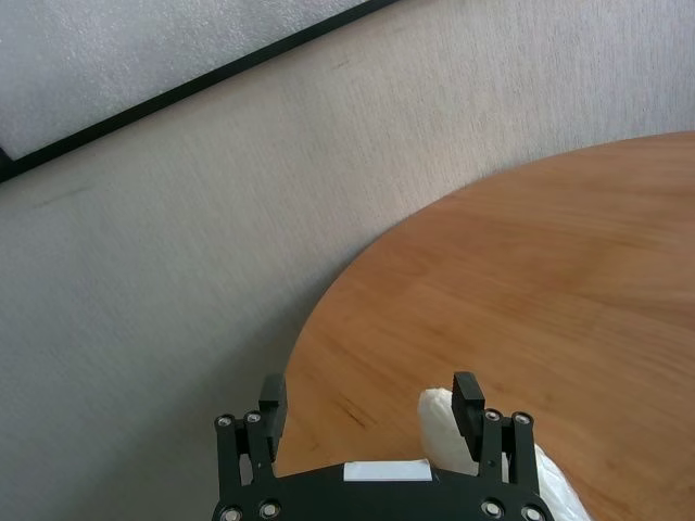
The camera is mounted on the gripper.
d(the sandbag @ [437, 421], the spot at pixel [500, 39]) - 19 in
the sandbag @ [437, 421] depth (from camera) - 9 in
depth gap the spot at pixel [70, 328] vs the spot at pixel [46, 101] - 4 in
